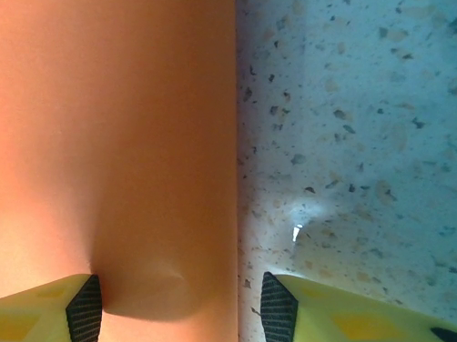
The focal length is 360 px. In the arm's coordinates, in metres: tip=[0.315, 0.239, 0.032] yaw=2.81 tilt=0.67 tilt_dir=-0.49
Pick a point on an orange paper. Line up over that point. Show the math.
Orange paper: pixel (60, 74)
Going straight down, the gripper lands at: (181, 291)
Error right in the picture ~ -0.014 m
Error up in the picture ~ 0.057 m
Picture right, in the arm's axes = (cos(yaw), sin(yaw)) = (cos(2.81), sin(2.81)) = (-0.946, 0.326)
Picture up, in the arm's axes = (-sin(yaw), cos(yaw)) = (-0.326, -0.946)
Move = error right * picture right + error up * picture up = -0.014 * (-0.946, 0.326) + 0.057 * (-0.326, -0.946) = (-0.005, -0.058) m
Target = tip + move = (0.315, 0.239) + (-0.005, -0.058) = (0.310, 0.181) m
Distance to move = sqrt((-0.005)**2 + (-0.058)**2) = 0.058 m
Already lined up (within 0.02 m)? 0.058 >= 0.02, so no
